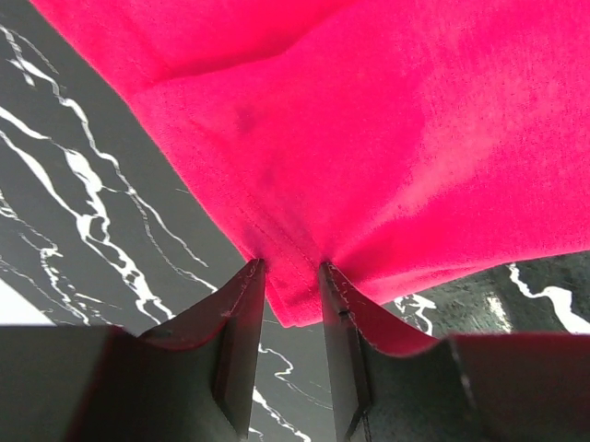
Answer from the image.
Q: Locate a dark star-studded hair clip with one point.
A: The camera can't see the dark star-studded hair clip from here.
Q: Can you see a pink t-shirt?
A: yep
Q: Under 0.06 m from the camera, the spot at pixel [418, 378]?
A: yep
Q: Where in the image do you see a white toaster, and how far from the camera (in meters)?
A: I can't find the white toaster in this picture.
